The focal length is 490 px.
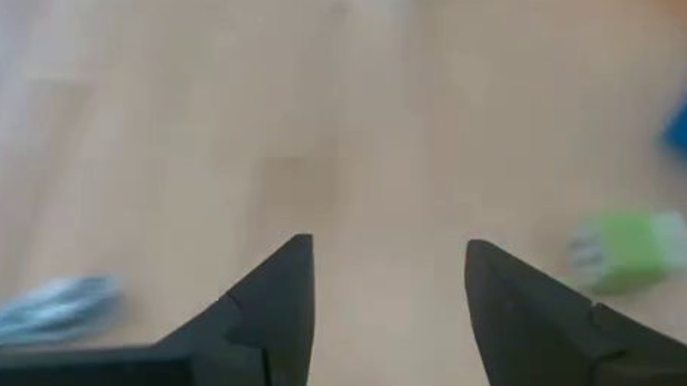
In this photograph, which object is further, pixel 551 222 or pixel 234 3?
pixel 234 3

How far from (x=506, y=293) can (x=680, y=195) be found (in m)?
0.258

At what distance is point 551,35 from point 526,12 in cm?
2.6

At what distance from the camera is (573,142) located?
292 mm

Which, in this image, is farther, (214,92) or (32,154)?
(214,92)

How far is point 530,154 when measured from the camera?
0.930 ft

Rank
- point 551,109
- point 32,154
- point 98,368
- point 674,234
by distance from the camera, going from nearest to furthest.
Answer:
point 98,368 → point 674,234 → point 32,154 → point 551,109

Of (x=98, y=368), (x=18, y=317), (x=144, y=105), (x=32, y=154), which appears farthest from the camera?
(x=144, y=105)

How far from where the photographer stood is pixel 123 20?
309 millimetres

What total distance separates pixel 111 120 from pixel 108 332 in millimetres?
117

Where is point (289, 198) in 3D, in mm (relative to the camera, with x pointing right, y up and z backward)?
(-28, -3, -254)

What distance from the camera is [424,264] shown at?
0.241 m

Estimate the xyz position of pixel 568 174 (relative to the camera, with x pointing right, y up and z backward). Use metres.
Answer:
(0.130, 0.011, -0.278)

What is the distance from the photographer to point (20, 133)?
0.849 ft

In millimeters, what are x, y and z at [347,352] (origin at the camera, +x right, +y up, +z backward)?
(2, -70, -216)

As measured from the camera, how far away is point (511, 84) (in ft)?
1.022

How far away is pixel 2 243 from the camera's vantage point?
0.227m

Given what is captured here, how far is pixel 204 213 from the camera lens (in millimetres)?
244

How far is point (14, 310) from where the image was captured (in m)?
0.199

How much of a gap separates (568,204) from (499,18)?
6.01 inches

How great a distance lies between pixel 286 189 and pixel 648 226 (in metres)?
0.178

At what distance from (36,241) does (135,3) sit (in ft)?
0.556
